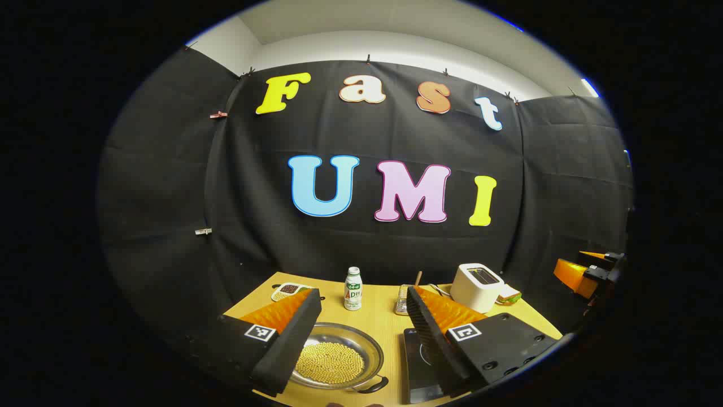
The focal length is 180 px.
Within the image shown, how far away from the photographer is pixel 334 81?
2.645ft

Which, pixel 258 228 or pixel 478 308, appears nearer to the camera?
pixel 478 308

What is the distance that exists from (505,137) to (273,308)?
136.1cm

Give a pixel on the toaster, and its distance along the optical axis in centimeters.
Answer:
(477, 285), 45.8 centimeters

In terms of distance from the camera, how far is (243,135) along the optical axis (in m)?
0.802

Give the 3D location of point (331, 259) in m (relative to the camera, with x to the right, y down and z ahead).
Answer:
(-0.143, 0.289, 0.838)

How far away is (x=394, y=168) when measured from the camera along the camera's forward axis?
82.5 cm

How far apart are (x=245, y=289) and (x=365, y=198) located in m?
0.906

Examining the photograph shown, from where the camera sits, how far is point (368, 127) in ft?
2.699

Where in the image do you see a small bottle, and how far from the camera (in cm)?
(353, 290), 55.7 cm

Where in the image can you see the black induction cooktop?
(421, 362)

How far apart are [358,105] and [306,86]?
0.363m

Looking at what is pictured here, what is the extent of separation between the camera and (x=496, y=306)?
1.496ft

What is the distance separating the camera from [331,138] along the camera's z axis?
2.680 feet

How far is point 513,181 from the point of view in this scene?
31.97 inches

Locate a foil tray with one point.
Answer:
[403, 299]

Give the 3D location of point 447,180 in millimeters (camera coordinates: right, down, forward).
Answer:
(429, -151, 817)

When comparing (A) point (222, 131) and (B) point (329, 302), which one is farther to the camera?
(A) point (222, 131)

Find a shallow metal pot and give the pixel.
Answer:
[333,358]

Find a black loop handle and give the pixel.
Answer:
(370, 386)

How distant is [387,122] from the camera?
823 mm

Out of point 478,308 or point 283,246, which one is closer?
point 478,308

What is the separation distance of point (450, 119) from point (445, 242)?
759 millimetres
